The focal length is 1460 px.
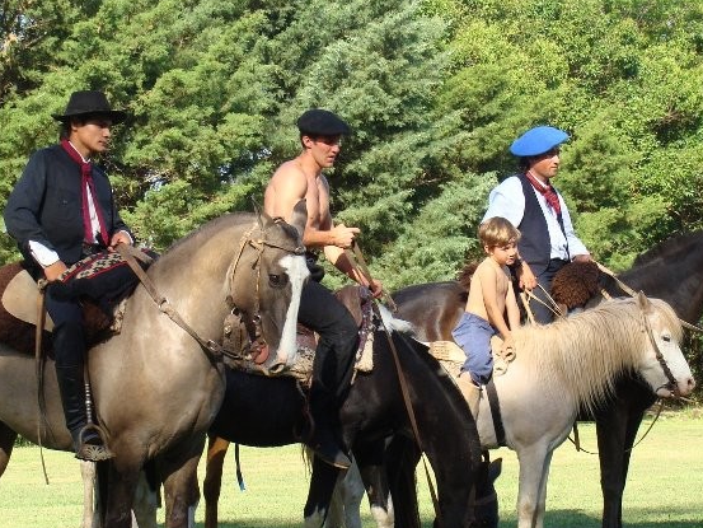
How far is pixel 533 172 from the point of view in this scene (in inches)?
449

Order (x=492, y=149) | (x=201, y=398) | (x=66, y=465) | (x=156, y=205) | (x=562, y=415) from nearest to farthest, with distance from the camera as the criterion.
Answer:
1. (x=201, y=398)
2. (x=562, y=415)
3. (x=66, y=465)
4. (x=156, y=205)
5. (x=492, y=149)

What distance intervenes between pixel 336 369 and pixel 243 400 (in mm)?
621

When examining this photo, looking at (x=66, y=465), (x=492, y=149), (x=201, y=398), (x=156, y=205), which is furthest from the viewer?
(x=492, y=149)

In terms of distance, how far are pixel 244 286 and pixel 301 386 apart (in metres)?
1.23

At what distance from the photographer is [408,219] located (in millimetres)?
40040

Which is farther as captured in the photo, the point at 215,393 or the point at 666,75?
the point at 666,75

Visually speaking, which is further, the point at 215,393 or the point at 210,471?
the point at 210,471

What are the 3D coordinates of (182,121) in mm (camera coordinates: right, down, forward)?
(-4123, -3472, 35800)

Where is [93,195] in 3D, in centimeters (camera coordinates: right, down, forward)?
(-159, -42, 907)

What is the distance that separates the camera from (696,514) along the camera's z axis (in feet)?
45.3

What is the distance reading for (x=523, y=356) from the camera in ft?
34.0

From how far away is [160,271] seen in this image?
8519 millimetres

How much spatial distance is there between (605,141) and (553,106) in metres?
3.02

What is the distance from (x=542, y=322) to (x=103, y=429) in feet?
12.8

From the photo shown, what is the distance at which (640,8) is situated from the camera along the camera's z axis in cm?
5655

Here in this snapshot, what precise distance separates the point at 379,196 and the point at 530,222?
92.4ft

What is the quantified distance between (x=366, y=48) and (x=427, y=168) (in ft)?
14.4

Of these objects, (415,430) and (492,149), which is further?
(492,149)

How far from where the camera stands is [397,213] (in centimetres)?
3930

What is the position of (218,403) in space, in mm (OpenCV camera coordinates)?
(-769, 806, 8418)

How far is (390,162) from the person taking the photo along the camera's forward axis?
39.3 m

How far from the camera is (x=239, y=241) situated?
26.9 feet
